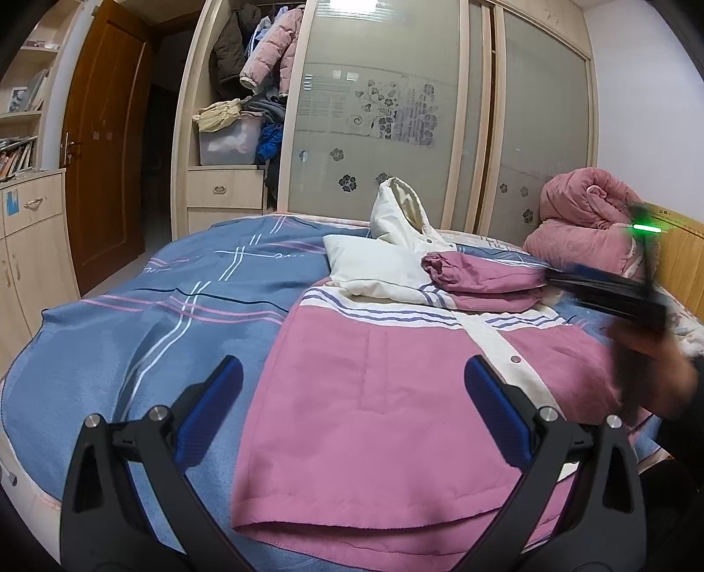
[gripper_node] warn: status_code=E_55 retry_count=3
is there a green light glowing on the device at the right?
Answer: yes, there is
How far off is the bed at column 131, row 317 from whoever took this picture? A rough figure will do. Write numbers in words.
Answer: Two hundred seventy-one millimetres.
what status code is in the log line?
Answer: the status code is E_55.
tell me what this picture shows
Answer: a pink and white jacket is laid out on a bed in a bedroom, with a black gripper in front of it and a second dark device held in a hand on the right.
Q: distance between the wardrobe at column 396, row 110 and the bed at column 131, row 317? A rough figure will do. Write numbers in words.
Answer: One thousand two hundred twenty millimetres.
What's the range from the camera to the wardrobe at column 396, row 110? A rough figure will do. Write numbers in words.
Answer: One thousand thirty-six millimetres.
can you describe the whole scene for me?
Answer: it's a bedroom with a blue-covered bed, and a pink and white hooded jacket is spread out on top with a sleeve folded over. behind the bed is a big wardrobe with frosted sliding doors and clothes stuffed in its open section, plus a wooden door and shelves on the left. two black gripper fingers with blue pads are in the foreground, and a hand holds another dark device on the right.
